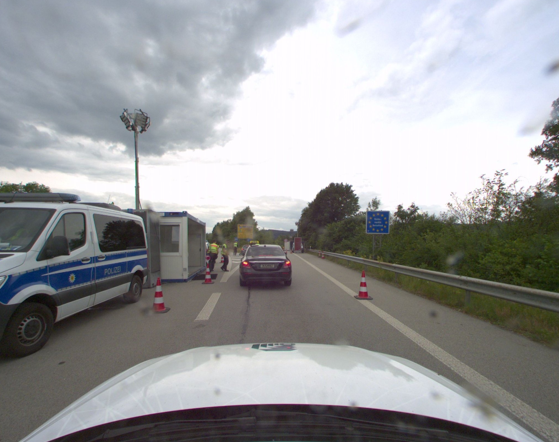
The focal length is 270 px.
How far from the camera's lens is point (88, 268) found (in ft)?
15.8

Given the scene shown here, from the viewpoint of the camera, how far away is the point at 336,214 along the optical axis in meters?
46.0

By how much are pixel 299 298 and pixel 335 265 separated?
12144 millimetres

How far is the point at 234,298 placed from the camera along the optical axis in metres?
7.21

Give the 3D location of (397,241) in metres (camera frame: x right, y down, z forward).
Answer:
(7.61, 1.35, 17.55)

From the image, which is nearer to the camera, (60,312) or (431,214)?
(60,312)

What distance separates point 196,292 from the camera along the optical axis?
8126 mm

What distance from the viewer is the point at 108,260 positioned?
18.0 ft

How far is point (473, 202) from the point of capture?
40.6 ft

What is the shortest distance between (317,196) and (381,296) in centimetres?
3988

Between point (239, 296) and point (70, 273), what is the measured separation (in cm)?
412

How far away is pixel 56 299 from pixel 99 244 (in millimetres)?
1443

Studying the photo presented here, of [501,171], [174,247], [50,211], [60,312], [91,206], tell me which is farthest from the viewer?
[174,247]

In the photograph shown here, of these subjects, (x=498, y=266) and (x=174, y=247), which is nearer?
(x=498, y=266)

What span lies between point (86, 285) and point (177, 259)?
594cm

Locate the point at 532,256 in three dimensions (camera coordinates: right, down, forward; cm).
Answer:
(766, 109, 833)

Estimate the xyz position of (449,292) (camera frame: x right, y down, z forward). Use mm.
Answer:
(4471, 1887, 7095)

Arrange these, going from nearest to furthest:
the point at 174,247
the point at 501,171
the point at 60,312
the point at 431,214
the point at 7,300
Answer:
the point at 7,300
the point at 60,312
the point at 501,171
the point at 174,247
the point at 431,214

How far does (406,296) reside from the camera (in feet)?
24.7

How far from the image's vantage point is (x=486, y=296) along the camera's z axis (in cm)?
640

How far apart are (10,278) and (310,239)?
58050 millimetres

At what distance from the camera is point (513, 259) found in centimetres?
855
